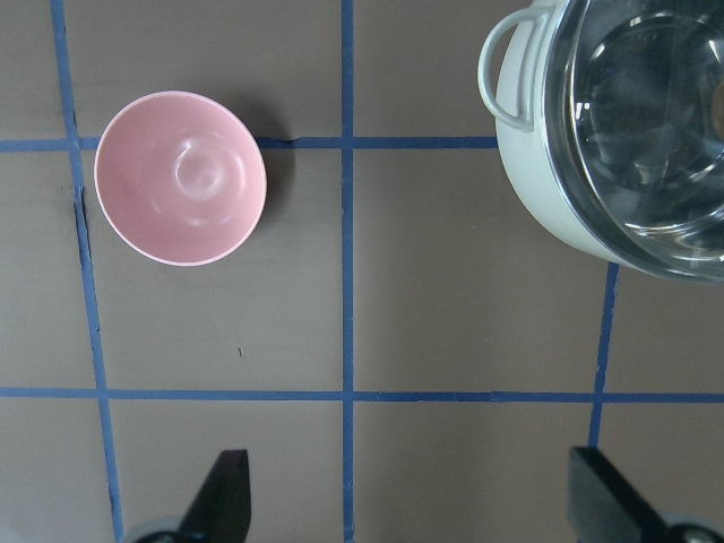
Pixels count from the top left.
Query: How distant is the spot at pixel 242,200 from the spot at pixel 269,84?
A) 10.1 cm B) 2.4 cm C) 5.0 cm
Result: A) 10.1 cm
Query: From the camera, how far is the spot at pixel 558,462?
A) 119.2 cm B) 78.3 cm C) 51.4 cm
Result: C) 51.4 cm
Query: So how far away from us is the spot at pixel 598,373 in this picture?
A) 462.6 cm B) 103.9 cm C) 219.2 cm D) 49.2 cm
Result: D) 49.2 cm
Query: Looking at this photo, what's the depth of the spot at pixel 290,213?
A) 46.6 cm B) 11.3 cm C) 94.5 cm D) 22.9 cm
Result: A) 46.6 cm
